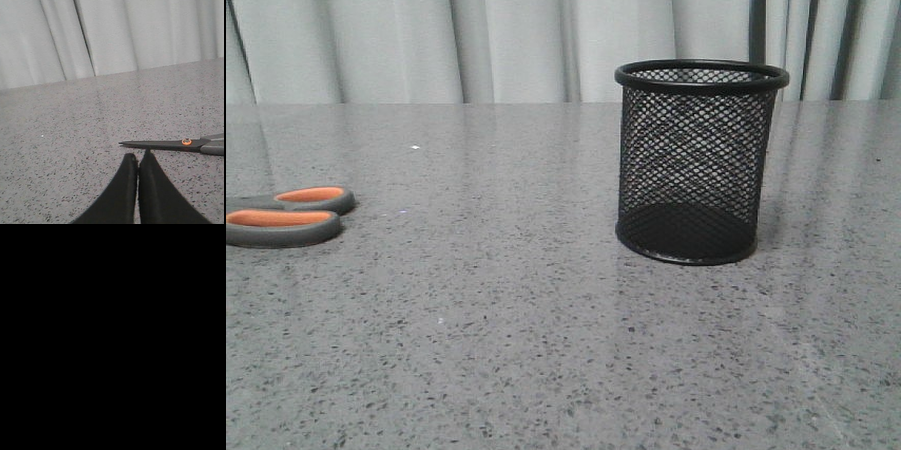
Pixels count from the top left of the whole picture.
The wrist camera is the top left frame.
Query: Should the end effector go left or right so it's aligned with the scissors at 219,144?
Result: Pretty sure it's right.
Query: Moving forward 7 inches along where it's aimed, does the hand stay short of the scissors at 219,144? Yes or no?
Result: No
